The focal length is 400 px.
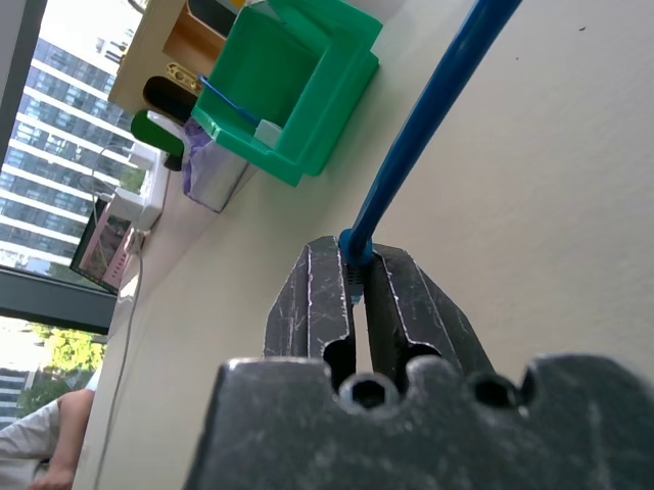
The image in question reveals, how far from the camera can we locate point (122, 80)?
0.446m

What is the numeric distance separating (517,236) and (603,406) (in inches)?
4.14

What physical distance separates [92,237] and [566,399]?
0.945 metres

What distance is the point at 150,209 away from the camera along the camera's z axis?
691 mm

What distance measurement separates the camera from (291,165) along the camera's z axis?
27.0 centimetres

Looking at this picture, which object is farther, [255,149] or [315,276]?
[255,149]

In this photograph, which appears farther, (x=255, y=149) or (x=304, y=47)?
(x=304, y=47)

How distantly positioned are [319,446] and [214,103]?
349mm

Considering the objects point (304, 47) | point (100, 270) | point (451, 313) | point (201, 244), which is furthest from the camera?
point (100, 270)

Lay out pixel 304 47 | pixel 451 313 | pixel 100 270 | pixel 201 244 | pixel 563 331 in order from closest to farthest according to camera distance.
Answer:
pixel 451 313
pixel 563 331
pixel 304 47
pixel 201 244
pixel 100 270

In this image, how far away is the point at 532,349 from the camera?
0.407ft

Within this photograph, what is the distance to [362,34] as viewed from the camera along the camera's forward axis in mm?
247

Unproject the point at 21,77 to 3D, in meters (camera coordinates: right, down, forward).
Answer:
(-0.596, -0.334, 0.780)

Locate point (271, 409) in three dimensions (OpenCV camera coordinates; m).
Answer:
(-0.006, 0.019, 0.047)

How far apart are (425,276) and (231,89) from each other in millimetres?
313

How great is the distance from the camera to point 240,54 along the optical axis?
0.331 metres

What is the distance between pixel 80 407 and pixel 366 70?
1.295 metres

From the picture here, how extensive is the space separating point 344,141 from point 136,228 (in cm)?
52.8

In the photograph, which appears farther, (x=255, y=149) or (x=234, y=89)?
(x=234, y=89)

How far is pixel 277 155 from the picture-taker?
0.265m

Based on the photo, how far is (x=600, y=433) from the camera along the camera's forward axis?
0.146 feet

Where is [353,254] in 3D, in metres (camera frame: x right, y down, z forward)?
(0.006, 0.002, 0.088)

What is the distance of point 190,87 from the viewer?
471 millimetres
